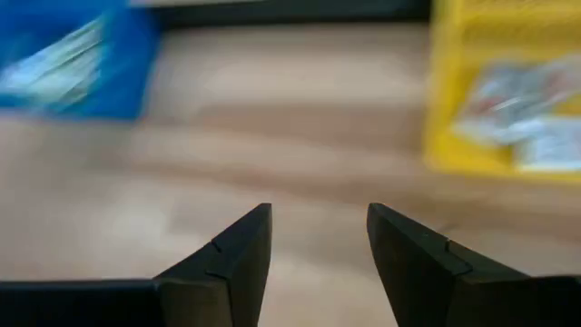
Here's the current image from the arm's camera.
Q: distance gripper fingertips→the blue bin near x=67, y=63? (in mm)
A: 283
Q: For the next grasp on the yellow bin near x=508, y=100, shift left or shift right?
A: right
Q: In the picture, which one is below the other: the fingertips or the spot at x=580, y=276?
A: the spot at x=580, y=276
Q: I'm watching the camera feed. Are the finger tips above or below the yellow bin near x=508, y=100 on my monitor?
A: below
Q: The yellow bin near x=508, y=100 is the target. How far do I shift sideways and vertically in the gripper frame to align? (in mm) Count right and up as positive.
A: 126, 28
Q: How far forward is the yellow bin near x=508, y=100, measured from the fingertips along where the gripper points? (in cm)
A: 9.3
